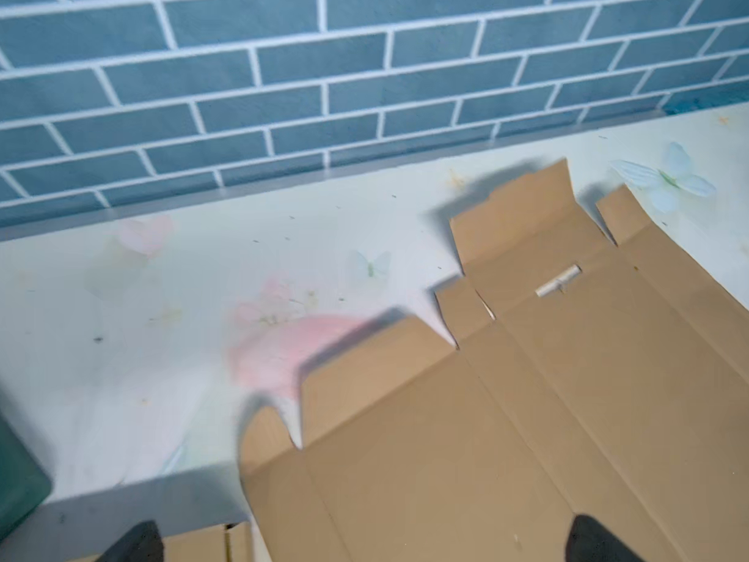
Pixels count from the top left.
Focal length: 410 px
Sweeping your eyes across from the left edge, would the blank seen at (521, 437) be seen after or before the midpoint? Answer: after
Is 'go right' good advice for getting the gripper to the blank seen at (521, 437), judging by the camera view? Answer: yes
